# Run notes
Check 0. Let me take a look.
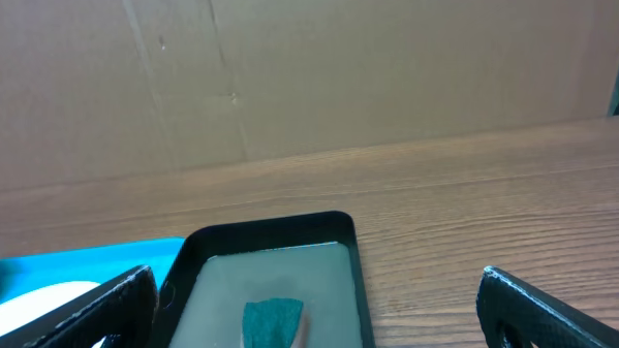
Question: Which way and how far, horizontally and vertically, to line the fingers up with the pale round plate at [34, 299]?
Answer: Approximately 295 millimeters left and 204 millimeters down.

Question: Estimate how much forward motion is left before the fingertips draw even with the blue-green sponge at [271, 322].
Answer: 116 millimeters or so.

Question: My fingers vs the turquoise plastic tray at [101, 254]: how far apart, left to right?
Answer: About 270 millimeters left, I think.

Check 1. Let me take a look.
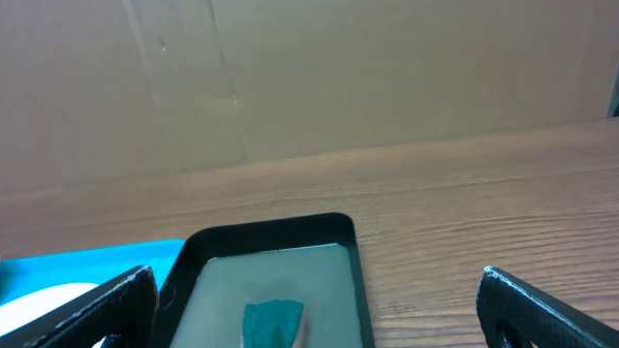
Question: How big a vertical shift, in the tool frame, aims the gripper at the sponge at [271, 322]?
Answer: I'd say 157 millimeters down.

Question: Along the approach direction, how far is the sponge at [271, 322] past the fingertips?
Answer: About 116 millimeters, forward only.

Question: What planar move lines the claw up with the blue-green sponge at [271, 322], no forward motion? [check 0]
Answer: Jog 35 millimeters left and 156 millimeters down.

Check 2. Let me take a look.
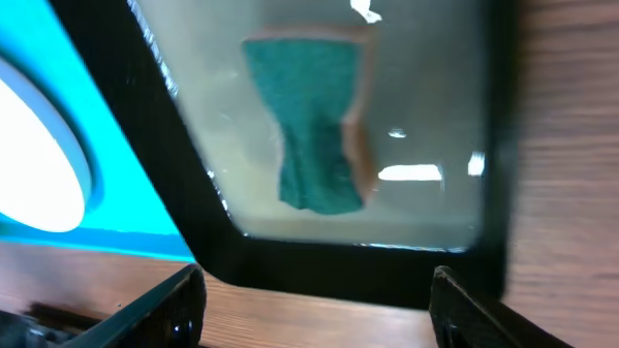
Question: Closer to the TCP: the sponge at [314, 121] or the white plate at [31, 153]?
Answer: Pretty sure it's the sponge.

